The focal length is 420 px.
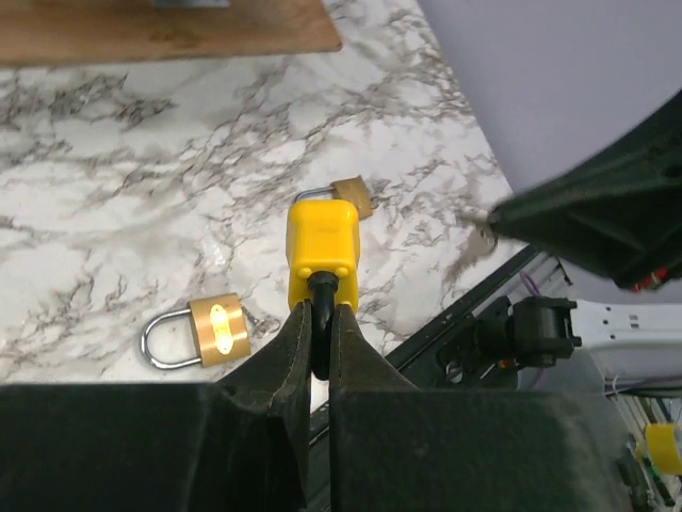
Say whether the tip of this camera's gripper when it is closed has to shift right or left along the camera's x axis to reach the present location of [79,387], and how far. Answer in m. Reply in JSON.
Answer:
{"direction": "left", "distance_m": 0.016}

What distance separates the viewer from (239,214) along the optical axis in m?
0.48

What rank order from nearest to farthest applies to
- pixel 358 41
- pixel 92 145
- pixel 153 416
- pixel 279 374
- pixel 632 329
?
1. pixel 153 416
2. pixel 279 374
3. pixel 92 145
4. pixel 632 329
5. pixel 358 41

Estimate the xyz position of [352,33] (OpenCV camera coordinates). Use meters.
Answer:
(0.013, -0.367, 0.670)

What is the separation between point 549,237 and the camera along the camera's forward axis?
8.78 inches

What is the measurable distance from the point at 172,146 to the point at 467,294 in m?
0.47

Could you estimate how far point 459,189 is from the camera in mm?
717

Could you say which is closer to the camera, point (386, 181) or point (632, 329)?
point (632, 329)

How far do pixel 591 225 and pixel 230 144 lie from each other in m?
0.40

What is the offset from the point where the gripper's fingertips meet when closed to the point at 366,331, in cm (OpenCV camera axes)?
(3.4, 7.0, 38.1)

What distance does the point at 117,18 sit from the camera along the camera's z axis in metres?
0.44

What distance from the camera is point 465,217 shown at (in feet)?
2.31

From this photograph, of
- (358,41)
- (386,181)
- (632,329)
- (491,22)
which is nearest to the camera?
(632,329)

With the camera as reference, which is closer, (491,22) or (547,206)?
(547,206)

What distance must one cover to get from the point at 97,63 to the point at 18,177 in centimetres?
15.0

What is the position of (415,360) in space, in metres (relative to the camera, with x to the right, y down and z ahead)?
(0.096, 0.134, 0.565)

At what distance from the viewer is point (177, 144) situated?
1.502ft

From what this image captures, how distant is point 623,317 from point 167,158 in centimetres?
55.8

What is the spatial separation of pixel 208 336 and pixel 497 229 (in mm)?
297

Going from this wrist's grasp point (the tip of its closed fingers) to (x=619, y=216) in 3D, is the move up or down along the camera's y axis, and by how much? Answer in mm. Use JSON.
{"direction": "up", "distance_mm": 42}

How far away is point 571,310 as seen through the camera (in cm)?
52.0

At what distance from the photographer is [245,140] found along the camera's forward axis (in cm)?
50.7

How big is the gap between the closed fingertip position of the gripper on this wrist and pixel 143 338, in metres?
0.30

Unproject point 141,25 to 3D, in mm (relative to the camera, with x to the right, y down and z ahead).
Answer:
(-225, -261, 458)

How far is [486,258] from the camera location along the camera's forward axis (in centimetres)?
70.9

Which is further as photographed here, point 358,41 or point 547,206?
point 358,41

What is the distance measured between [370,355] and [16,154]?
0.42 metres
